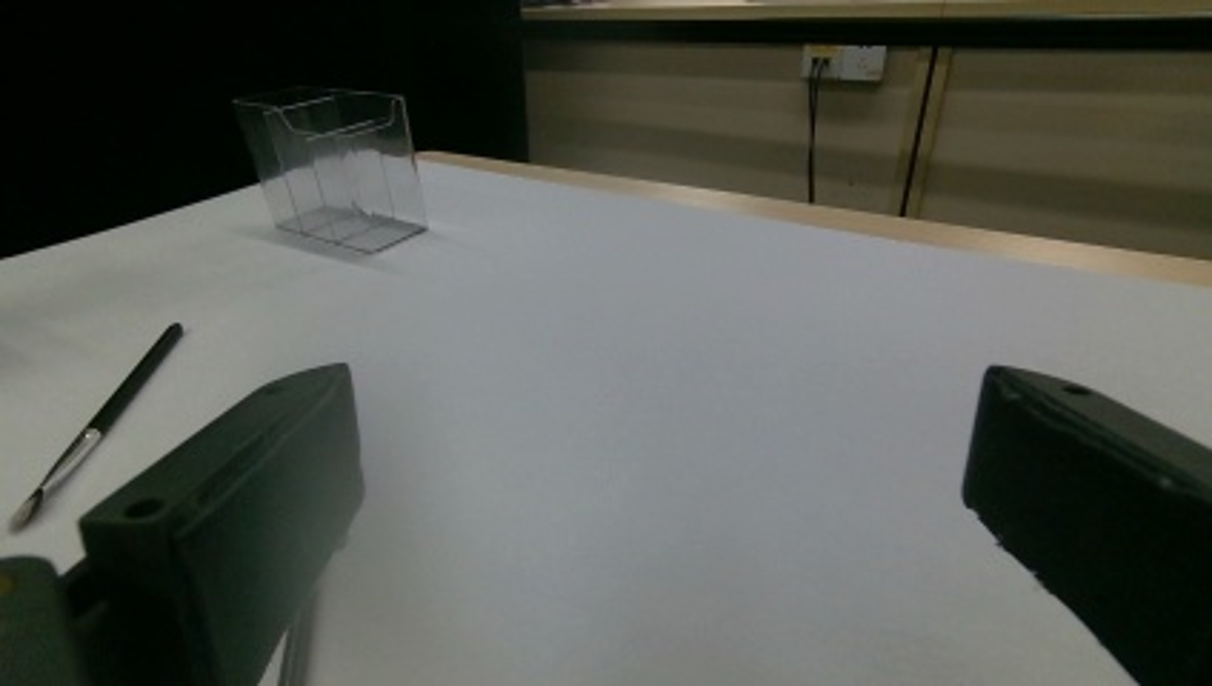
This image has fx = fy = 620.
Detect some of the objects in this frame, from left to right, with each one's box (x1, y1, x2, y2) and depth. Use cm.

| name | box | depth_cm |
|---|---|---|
| clear plastic container | [234, 89, 426, 252] | 42.3 |
| white power outlet | [800, 46, 886, 83] | 131.7 |

